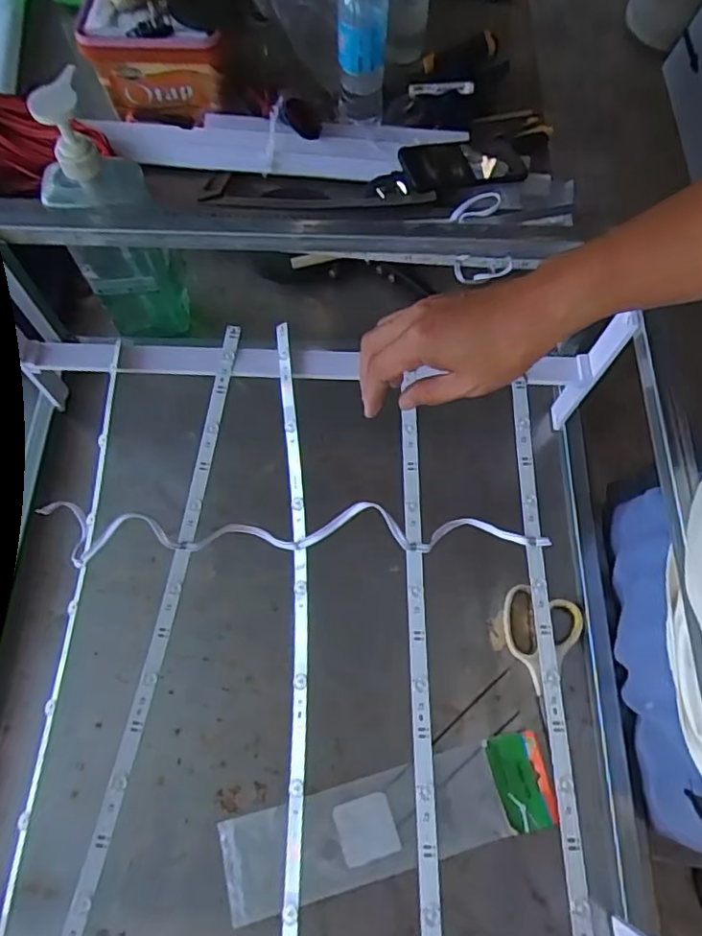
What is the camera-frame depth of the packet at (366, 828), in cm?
52.5
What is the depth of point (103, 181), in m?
0.552
